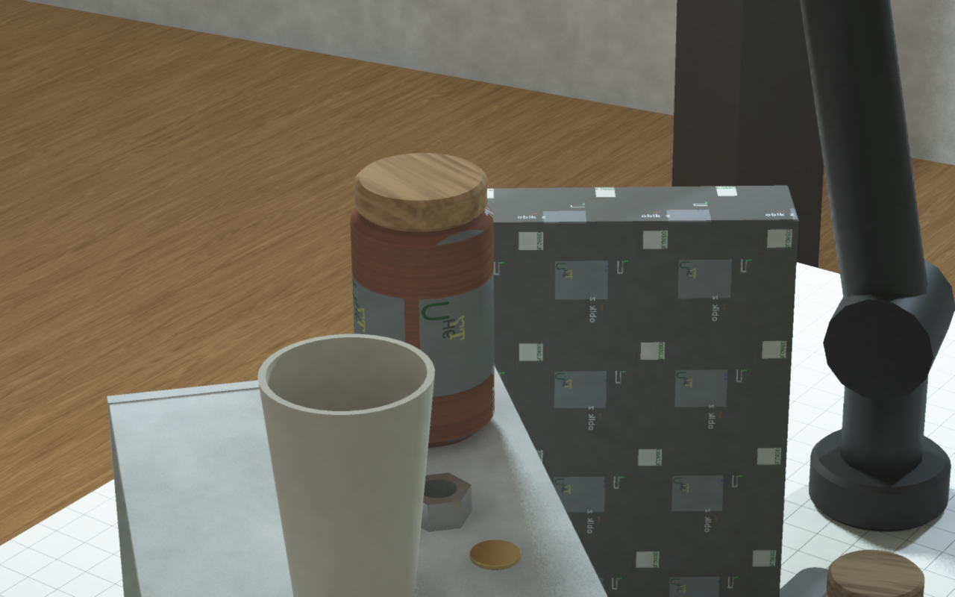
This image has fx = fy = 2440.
Find the real distance, not the image one, between the cup located at (349, 461) and the nut located at (445, 502). 0.4 ft
Find the real distance, not the image one, between the jar located at (430, 277) and the coin located at (495, 554). 0.4 ft
Find the real distance, not the image one, between the surface at (347, 139) and the surface at (579, 553). 11.7 ft
Find the real distance, not the image one, between the surface at (653, 562) and the surface at (679, 96). 7.0 ft
Find the real distance, not the image one, between the surface at (663, 591) and the surface at (105, 498). 1.4 ft
